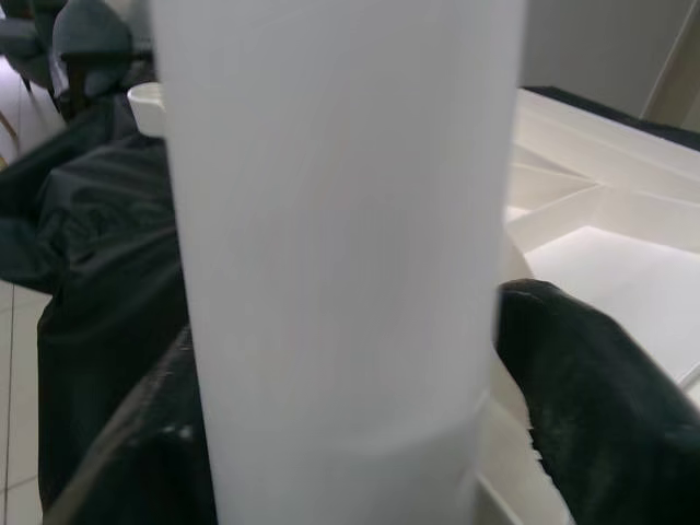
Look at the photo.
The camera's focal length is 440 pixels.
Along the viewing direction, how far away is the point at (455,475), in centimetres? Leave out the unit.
6.7
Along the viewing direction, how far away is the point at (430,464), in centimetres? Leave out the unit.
6.4
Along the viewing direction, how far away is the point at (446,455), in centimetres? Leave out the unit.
6.5
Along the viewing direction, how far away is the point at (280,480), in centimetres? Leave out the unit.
6.2
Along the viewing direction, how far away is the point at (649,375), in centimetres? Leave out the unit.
6.2
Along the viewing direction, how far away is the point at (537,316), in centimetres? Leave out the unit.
7.7
